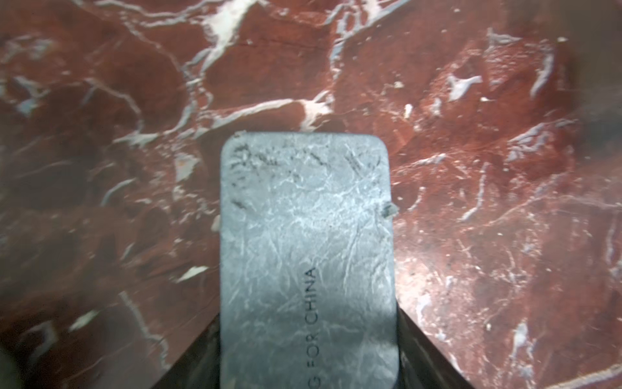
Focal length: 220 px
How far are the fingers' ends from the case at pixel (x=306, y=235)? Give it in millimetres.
Something like 41 millimetres.
